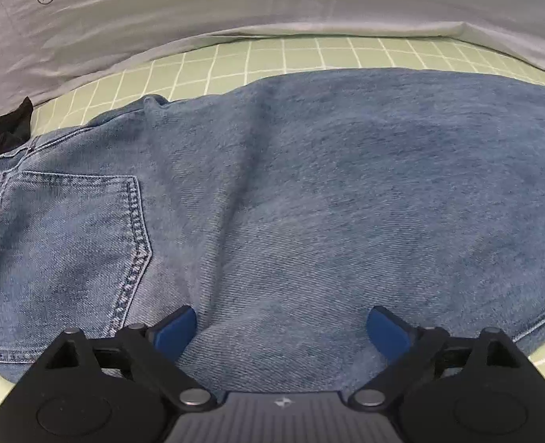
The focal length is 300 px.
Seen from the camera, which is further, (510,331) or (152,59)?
(152,59)

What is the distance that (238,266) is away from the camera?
162 mm

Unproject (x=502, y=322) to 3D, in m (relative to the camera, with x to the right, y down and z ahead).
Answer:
(0.133, 0.056, 0.123)

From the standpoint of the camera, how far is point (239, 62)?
0.275 metres

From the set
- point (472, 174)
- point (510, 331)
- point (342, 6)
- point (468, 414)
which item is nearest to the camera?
point (468, 414)

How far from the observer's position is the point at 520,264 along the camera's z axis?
0.462ft

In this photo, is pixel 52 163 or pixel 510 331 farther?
pixel 52 163

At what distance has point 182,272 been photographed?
15.7 cm

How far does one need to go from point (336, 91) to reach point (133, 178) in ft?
0.549

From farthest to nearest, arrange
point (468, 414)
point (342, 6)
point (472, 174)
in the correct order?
1. point (342, 6)
2. point (472, 174)
3. point (468, 414)

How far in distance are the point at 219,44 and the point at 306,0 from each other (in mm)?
116

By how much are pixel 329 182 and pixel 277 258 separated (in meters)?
0.059

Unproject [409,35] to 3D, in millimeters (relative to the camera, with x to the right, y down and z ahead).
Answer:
(169, -234, 282)

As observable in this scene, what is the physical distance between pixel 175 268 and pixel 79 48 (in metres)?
0.355

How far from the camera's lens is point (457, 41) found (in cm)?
28.3

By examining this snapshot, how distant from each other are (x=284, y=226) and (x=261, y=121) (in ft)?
0.278

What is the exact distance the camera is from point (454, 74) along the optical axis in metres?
0.220

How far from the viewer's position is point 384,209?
169 mm

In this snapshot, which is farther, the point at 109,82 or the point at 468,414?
the point at 109,82

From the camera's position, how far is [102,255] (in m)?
0.158

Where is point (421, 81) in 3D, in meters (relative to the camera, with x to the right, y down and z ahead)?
(0.130, -0.125, 0.213)

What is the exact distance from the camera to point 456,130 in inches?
7.53

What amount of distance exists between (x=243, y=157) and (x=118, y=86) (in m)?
0.223
